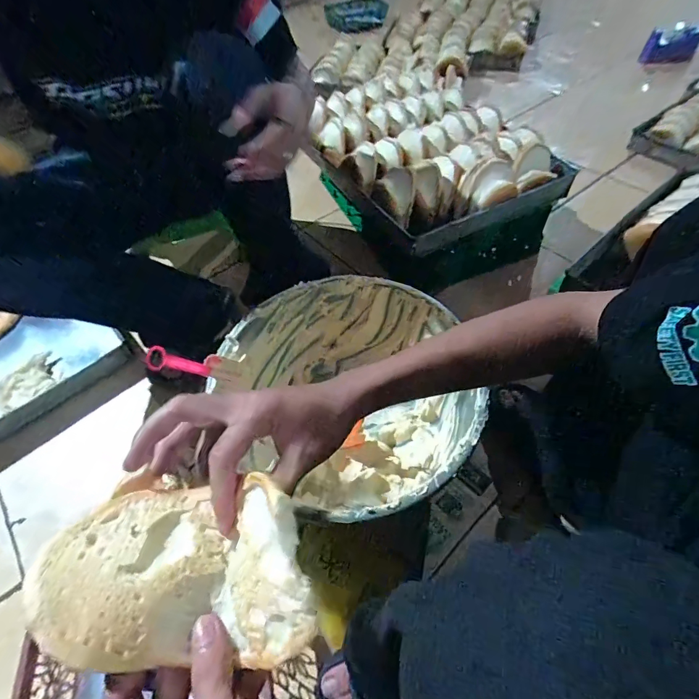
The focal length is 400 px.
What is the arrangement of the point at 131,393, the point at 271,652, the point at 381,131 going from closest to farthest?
the point at 271,652 → the point at 131,393 → the point at 381,131

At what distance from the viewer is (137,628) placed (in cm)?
21.6

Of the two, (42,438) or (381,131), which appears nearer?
(42,438)

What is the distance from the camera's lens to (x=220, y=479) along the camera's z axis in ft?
0.837

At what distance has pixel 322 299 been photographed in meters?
0.709

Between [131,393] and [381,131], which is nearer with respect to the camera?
[131,393]

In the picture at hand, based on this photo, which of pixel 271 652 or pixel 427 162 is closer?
pixel 271 652

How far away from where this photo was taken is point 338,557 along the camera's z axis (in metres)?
0.592

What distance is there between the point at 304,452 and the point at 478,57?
6.530 feet

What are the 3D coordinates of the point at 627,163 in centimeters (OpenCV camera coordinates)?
(85.5, -57.3, 122.1)

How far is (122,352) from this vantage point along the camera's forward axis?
0.831m

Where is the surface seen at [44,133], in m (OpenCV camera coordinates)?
(-0.541, -0.383, 0.706)

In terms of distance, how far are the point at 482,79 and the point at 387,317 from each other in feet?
5.059

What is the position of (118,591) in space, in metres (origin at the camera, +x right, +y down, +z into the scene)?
(-0.129, 0.135, 0.222)

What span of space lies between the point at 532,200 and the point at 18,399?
109.4 cm

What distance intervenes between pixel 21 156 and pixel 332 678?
98.9 cm

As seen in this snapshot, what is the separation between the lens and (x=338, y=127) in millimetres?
925

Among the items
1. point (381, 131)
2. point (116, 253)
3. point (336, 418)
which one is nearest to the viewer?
point (336, 418)

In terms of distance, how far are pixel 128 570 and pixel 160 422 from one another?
0.090 meters

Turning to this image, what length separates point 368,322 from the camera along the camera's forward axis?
29.40 inches

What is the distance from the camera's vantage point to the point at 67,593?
0.214 metres

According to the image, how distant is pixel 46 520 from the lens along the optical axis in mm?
654

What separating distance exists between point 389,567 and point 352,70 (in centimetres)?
162.5
